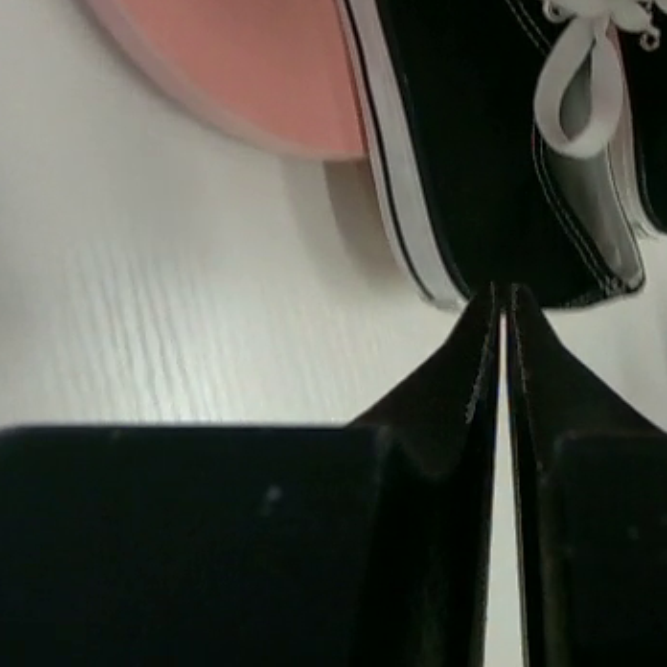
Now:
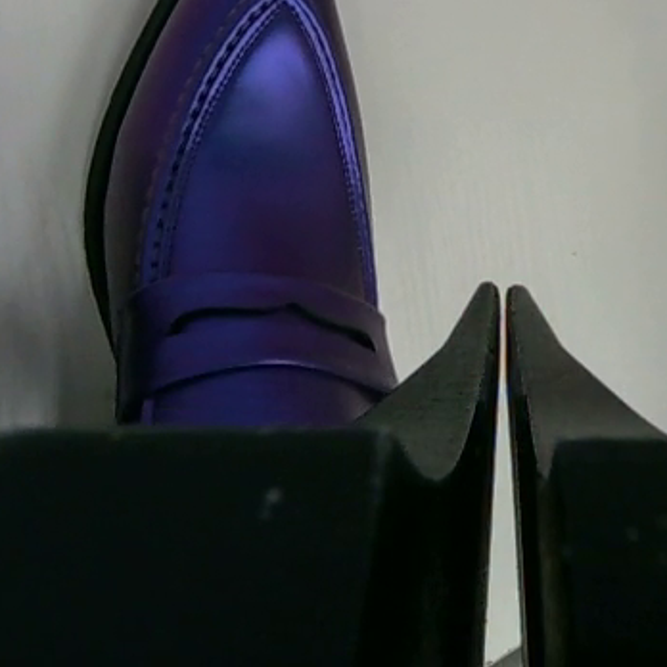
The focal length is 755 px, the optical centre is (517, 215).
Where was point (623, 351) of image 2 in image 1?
out of view
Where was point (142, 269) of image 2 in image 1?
out of view
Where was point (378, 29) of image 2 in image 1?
hidden
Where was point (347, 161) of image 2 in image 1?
out of view
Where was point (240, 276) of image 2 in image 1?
out of view
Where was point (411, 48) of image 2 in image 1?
hidden
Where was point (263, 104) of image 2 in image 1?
out of view
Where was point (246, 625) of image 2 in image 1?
on the gripper
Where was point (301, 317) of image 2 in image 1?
out of view
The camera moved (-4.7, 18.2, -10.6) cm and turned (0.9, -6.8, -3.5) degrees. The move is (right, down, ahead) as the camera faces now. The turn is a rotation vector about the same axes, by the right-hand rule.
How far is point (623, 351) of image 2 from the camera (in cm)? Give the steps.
Same point in image 1: out of view, so can't triangulate
Depth ≈ 41.4 cm
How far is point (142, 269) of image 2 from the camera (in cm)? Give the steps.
Same point in image 1: out of view, so can't triangulate
Depth ≈ 21.3 cm
